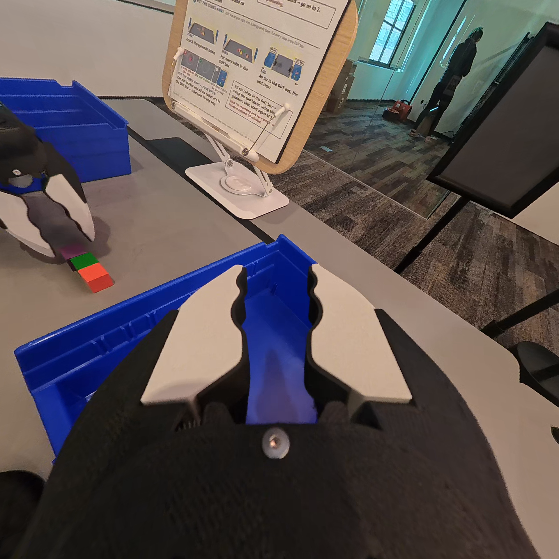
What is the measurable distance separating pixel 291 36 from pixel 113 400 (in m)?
0.463

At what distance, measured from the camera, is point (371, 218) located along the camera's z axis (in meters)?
2.149

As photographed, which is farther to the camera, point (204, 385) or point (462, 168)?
point (462, 168)

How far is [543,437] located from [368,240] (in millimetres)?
1667

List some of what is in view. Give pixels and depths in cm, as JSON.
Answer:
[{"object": "bin", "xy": [90, 344], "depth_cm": 20.6}]

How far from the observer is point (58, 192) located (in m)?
0.289

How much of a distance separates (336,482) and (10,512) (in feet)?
0.922

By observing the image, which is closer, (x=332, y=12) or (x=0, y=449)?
(x=0, y=449)

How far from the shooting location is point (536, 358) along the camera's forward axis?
1.369 metres

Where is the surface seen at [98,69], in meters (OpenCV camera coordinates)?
(-1.729, -2.013, 2.245)

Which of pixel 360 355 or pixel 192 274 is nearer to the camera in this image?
pixel 360 355

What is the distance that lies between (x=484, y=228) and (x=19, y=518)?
3602 millimetres

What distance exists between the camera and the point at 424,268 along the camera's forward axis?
182.6cm

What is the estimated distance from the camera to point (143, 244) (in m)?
0.391

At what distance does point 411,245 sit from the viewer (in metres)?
2.005

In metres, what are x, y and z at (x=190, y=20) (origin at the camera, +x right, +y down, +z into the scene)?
(-0.152, -0.442, 0.400)

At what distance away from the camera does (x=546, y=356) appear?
4.592 ft

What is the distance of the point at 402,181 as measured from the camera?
3.010m
